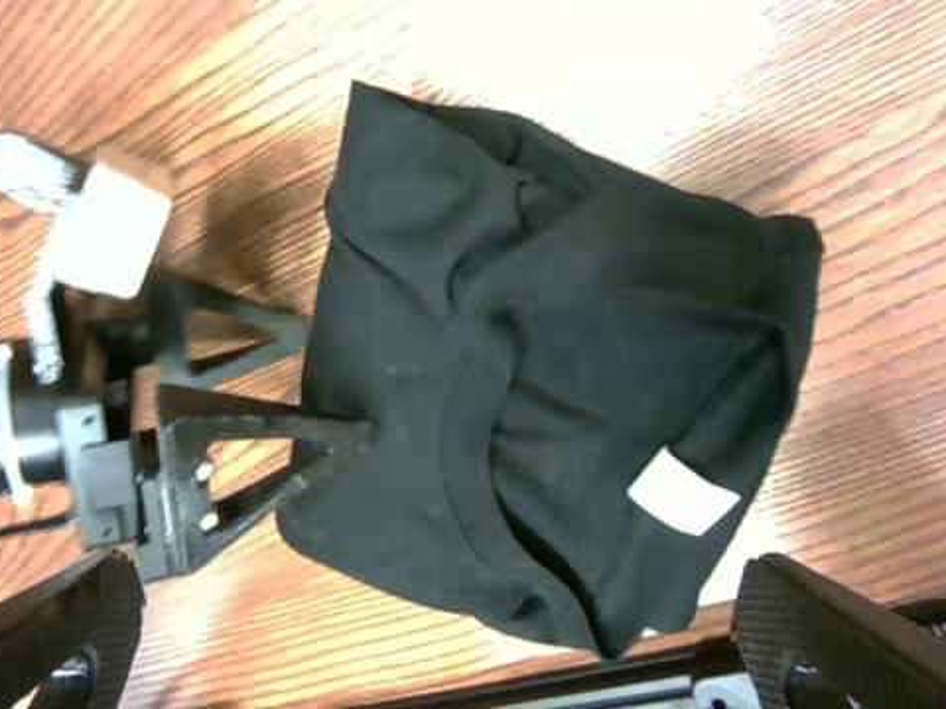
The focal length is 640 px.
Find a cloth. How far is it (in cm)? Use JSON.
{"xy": [568, 306], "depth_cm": 25.8}
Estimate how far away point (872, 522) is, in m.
0.277
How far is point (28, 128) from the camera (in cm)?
33.8
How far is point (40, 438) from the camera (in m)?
0.219
